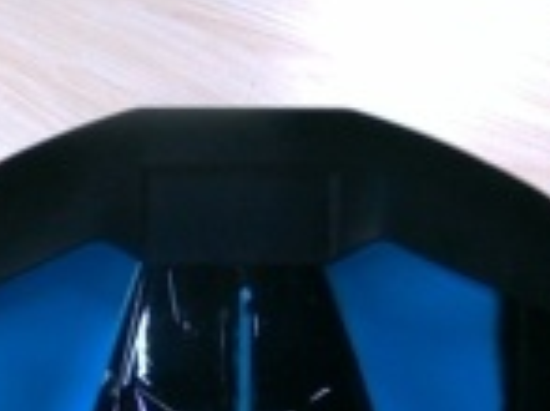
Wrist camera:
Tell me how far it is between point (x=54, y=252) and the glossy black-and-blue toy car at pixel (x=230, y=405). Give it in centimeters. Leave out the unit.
2.5

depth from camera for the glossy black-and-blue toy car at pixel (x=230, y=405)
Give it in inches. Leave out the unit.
3.2

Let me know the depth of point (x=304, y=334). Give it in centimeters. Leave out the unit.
8.2

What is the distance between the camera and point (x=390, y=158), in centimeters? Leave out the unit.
7.1

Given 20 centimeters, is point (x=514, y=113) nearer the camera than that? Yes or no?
No

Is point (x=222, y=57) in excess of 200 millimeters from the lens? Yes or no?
Yes

